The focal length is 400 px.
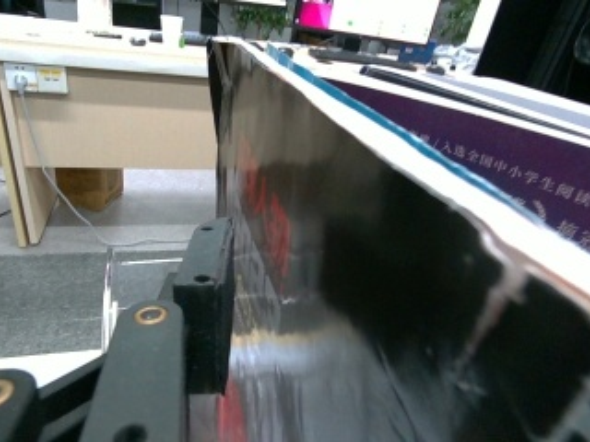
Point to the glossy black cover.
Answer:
(345,277)

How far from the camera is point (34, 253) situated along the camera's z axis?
140.3cm

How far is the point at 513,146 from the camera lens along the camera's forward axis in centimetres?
14.1

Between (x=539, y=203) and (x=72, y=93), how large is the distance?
4.556 ft

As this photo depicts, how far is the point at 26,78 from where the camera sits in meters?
1.143

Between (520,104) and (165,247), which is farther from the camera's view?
(165,247)

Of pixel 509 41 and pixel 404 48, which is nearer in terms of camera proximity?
pixel 509 41

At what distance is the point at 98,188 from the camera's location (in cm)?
169.3

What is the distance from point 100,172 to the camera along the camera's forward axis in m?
1.654

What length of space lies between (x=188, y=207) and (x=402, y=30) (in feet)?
4.076

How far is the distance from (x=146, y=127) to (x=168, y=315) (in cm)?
140.8

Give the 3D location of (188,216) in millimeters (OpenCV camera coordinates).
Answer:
(-502, -21, 1849)

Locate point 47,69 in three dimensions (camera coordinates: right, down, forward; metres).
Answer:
(-0.757, -0.465, 1.147)

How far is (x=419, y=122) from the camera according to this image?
0.166 metres

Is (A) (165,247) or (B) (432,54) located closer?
(A) (165,247)

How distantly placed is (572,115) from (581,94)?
1.248m

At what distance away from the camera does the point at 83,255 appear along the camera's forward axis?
145.4cm

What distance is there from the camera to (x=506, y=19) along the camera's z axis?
3.989ft
